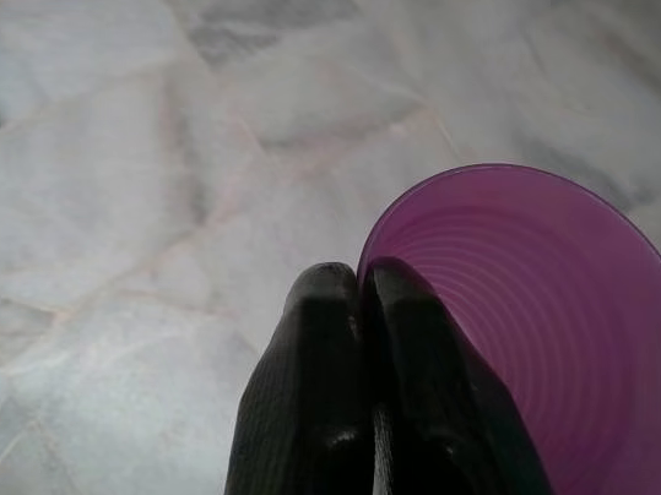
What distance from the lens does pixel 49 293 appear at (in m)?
0.69

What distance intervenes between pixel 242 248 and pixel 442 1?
0.51 metres

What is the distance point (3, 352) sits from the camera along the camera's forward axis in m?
0.67

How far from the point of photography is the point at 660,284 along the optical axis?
107mm

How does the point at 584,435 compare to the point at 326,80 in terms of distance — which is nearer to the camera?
the point at 584,435

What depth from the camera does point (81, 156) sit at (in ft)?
2.49

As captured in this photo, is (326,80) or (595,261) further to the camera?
(326,80)

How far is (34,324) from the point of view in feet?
2.22

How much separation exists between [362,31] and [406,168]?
0.783ft

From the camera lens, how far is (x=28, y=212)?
2.404 feet

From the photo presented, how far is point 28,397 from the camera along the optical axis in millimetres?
654

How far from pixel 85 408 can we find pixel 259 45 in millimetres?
588

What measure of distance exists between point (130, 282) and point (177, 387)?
0.16 m

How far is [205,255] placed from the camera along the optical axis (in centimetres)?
70.2

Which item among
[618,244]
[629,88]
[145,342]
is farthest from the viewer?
[629,88]

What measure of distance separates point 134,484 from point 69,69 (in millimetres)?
630

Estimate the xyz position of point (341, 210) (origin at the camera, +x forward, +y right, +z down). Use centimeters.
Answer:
(72.8, 1.5, -5.4)

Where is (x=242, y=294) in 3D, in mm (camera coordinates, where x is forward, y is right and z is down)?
(688, -122, 65)

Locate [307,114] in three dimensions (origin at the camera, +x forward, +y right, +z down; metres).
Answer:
(0.767, -0.036, -0.204)

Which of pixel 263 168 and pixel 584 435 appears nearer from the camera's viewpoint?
pixel 584 435

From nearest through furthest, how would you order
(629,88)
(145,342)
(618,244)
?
(618,244) → (145,342) → (629,88)

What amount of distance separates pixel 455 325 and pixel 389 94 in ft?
2.47

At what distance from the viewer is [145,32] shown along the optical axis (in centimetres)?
79.5
